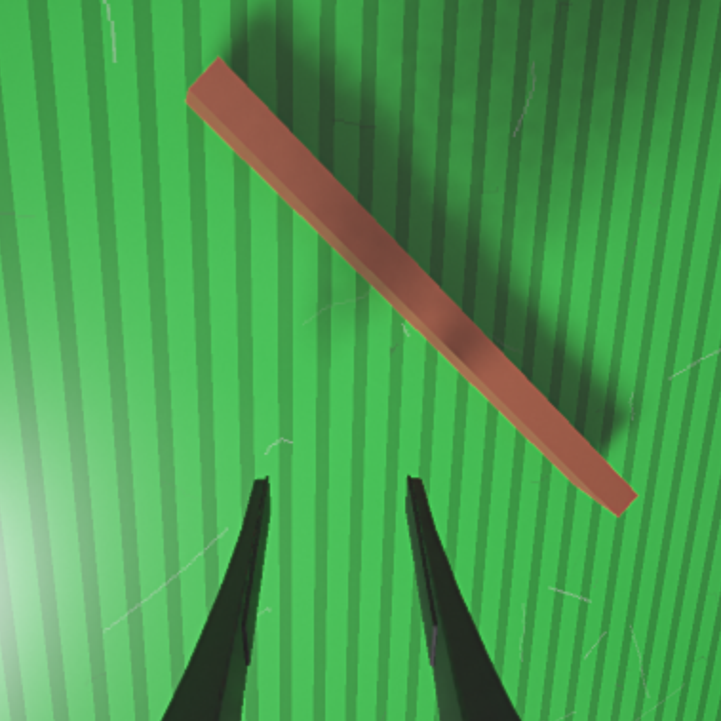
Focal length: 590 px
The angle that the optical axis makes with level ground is 65°.
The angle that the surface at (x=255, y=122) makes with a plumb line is 90°.
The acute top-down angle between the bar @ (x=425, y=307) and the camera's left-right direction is 45°.
